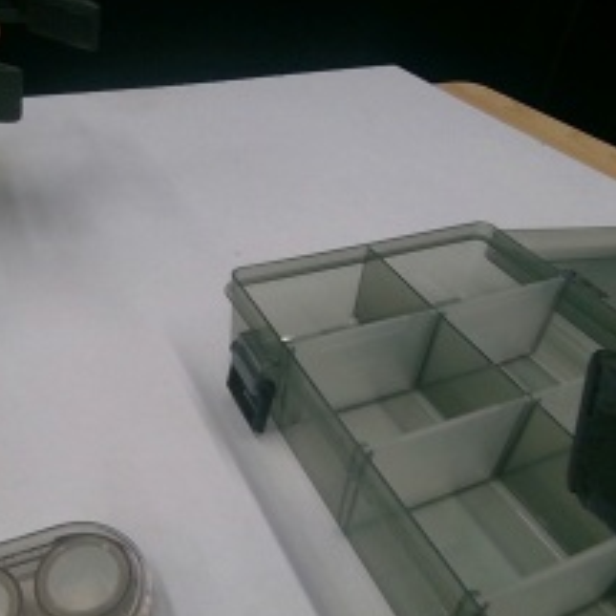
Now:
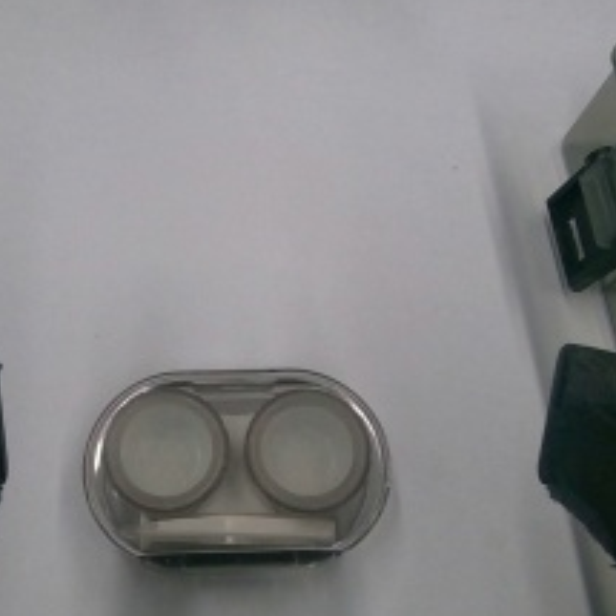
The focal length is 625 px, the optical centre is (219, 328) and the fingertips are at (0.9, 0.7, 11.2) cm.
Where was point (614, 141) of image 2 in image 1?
[238, 334]
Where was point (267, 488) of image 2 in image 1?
[55, 613]
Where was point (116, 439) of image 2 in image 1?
out of view
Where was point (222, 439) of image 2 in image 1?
[15, 591]
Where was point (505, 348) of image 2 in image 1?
[226, 481]
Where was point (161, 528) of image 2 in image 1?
out of view
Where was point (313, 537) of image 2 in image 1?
out of view
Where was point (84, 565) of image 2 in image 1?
out of view
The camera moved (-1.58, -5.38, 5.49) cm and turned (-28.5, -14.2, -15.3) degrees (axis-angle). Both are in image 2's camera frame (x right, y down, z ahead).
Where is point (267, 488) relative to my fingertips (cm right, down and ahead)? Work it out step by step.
Same point in image 1: (55, 613)
Lens distortion: small
Without the rotation = (55, 613) rotated by (28.5, 14.2, 15.3) degrees = (199, 255)
Parallax in y = 255 - 488 = -233 px
Pixels from centre = 255 - 328 = -73 px
Depth = (focal length * move down - pixels from centre * move ahead) / parallax = (625 * (-5.38) - (-73) * 5.49) / (-233) = (-3362.5 - (-400.77)) / (-233) = -2961.73 / (-233) = 12.7 cm
Right of the camera = (x - centre x) * depth / focal length = (267 - 219) * 12.7 / 625 = 1.0 cm
Down from the camera = (y - centre y) * depth / focal length = (488 - 328) * 12.7 / 625 = 3.3 cm
Offset = (right, down, depth) - fingertips = (1.0, 3.3, 12.7) - (0.9, 0.7, 11.2) = (0.1, 2.6, 1.5) cm
Between the fingers? no
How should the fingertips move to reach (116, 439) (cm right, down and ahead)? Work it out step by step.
Same point in image 1: out of view, so can't triangulate
Depth ≈ 13.2 cm
Right of the camera = (x - centre x) * depth / focal length = (116 - 219) * 13.2 / 625 = -2.2 cm
Down from the camera = (y - centre y) * depth / focal length = (439 - 328) * 13.2 / 625 = 2.3 cm
Offset = (right, down, depth) - fingertips = (-2.2, 2.3, 13.2) - (0.9, 0.7, 11.2) = (-3.1, 1.6, 2.0) cm
Between the fingers? no
